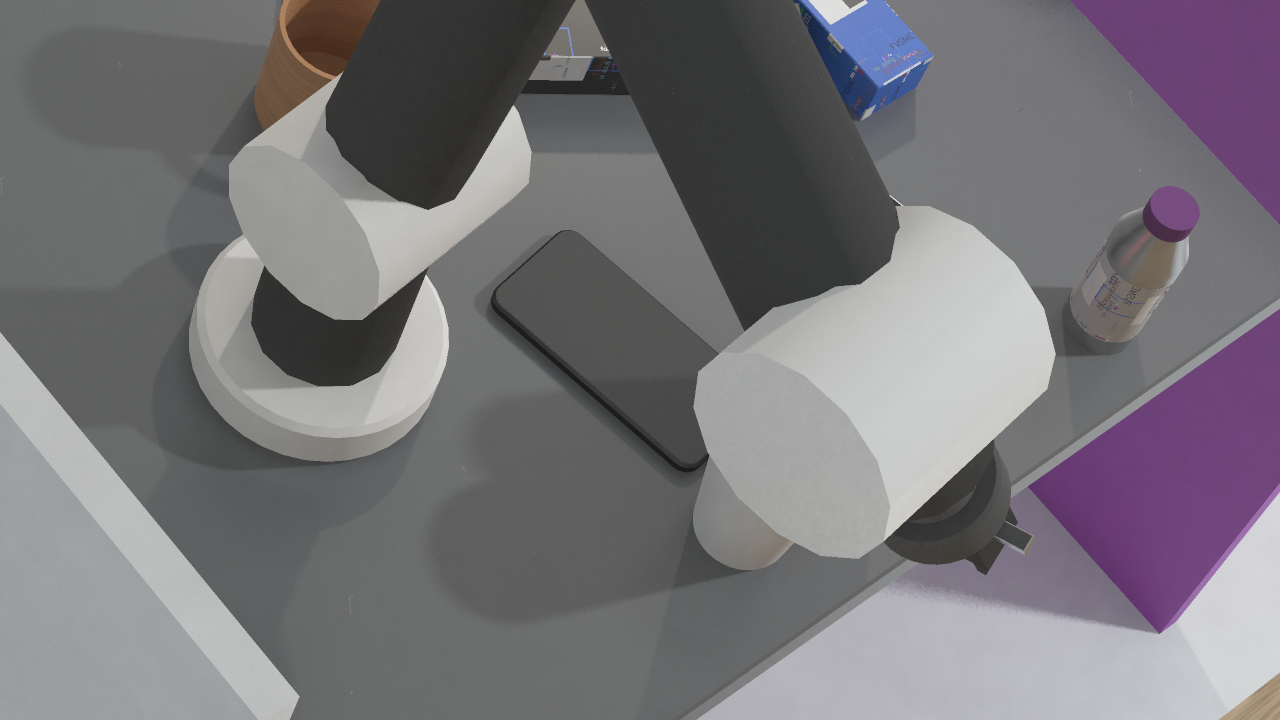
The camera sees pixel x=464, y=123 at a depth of 2.06 meters.
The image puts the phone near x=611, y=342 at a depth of 2.39 meters.
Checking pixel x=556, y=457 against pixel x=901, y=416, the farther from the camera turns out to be pixel x=556, y=457.
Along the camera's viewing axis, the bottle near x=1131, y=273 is 2.41 meters out.
